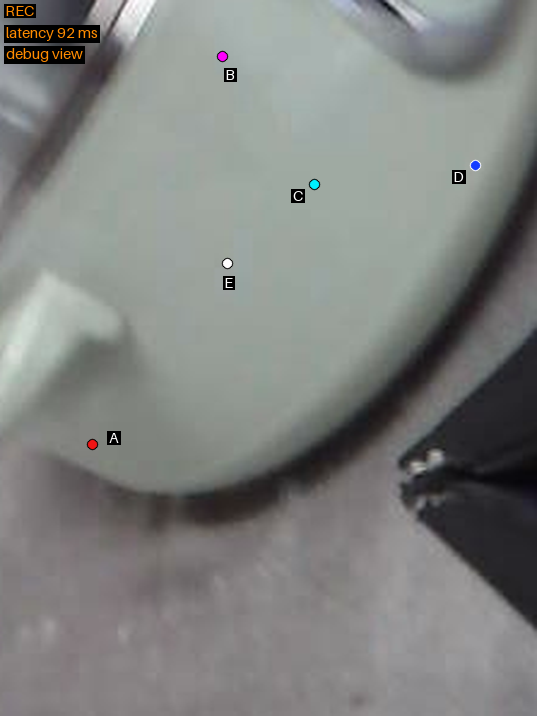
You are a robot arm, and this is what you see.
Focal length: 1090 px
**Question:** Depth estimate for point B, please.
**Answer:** It's 26.7 centimetres away.

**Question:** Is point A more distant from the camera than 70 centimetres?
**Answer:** no

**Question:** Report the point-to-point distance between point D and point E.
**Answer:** Around 7.4 centimetres.

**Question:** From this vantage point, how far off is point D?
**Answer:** Close to 30.7 centimetres.

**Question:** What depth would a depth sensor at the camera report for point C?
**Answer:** Maybe 28.7 centimetres.

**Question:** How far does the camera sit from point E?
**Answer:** Around 29.0 centimetres.

